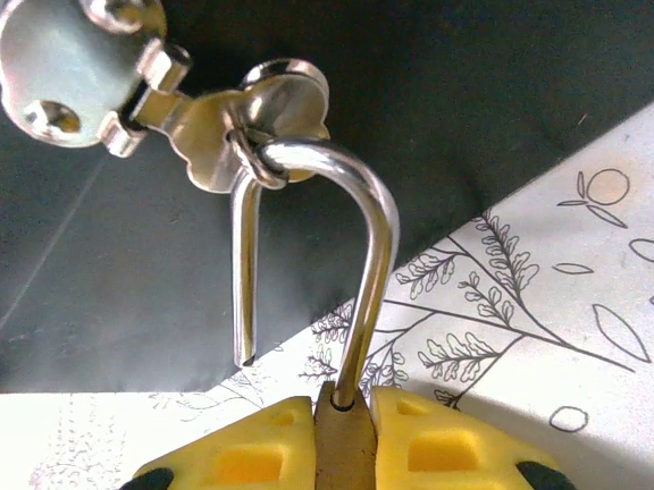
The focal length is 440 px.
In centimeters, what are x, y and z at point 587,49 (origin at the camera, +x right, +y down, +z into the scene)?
(3.7, -2.8, 6.2)

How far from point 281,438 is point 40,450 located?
0.969 ft

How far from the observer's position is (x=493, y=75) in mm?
63

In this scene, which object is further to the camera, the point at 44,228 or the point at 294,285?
the point at 294,285

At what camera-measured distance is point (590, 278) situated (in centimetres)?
7.7

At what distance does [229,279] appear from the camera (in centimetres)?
9.3

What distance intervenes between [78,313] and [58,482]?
0.730 feet

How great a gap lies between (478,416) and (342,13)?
0.075 m

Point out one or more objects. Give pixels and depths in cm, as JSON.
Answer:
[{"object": "box", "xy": [446, 77], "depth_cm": 6.2}, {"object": "padlock", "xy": [376, 265], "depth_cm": 6.9}, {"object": "clasp", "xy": [214, 134], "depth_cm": 5.8}]

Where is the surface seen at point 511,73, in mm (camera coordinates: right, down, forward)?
(27, -25, 63)

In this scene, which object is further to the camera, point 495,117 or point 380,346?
point 380,346

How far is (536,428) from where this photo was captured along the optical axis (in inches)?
3.07

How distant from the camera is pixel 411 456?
67mm

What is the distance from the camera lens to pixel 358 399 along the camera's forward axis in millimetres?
90

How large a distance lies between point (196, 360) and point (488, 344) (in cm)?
8.2

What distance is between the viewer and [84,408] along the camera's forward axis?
0.244m

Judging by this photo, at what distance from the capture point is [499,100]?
67 millimetres

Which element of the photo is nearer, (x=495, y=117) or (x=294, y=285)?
(x=495, y=117)
